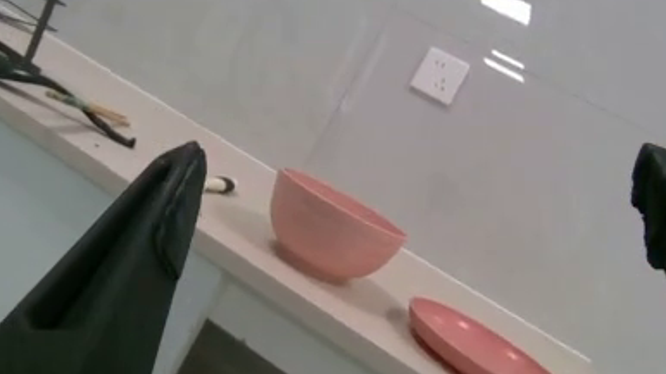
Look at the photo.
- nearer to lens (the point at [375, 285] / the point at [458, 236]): The point at [375, 285].
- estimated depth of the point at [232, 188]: 0.686 m.
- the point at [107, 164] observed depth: 0.530 m.
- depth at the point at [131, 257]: 0.089 m.
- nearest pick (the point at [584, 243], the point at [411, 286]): The point at [411, 286].
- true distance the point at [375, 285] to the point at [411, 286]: 0.112 m.
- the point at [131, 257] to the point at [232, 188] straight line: 0.603 m.
